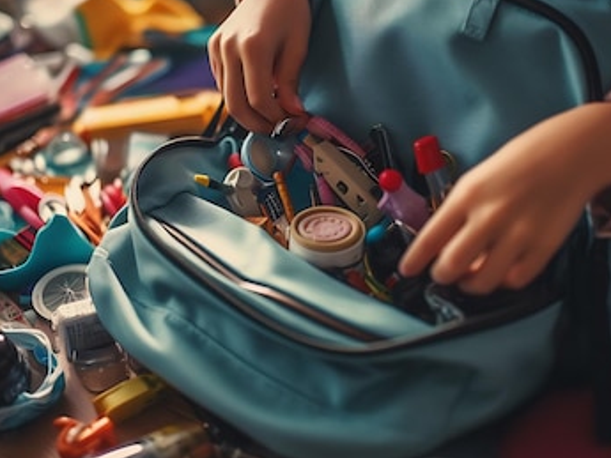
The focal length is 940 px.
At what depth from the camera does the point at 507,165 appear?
473 mm

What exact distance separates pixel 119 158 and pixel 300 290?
304mm

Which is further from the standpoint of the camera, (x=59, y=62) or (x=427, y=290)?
(x=59, y=62)

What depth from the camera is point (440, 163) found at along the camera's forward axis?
0.54 m

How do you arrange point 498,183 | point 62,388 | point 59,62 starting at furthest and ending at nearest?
point 59,62 > point 62,388 > point 498,183

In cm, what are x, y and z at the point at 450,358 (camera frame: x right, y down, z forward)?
(7, 6, 47)

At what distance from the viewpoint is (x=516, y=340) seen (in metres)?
0.47

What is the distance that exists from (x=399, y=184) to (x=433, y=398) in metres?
0.13

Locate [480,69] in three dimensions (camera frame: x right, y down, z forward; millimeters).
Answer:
(102, -93, 544)

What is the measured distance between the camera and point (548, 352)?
491mm

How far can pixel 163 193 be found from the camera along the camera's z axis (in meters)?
0.59

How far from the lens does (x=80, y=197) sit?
2.35ft

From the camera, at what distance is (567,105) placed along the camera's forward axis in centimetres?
52

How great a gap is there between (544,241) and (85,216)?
36 centimetres

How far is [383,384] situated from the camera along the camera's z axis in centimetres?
49

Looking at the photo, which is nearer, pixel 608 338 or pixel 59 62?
pixel 608 338

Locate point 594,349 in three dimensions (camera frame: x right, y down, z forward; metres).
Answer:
(0.15, 0.06, 0.48)

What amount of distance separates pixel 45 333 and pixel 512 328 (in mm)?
309

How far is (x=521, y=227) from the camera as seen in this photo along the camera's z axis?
0.46 metres

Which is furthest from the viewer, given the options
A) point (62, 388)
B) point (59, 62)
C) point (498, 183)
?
point (59, 62)

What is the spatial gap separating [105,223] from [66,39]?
29 centimetres

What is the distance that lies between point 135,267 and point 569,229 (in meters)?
0.26

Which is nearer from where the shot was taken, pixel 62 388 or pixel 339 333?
pixel 339 333
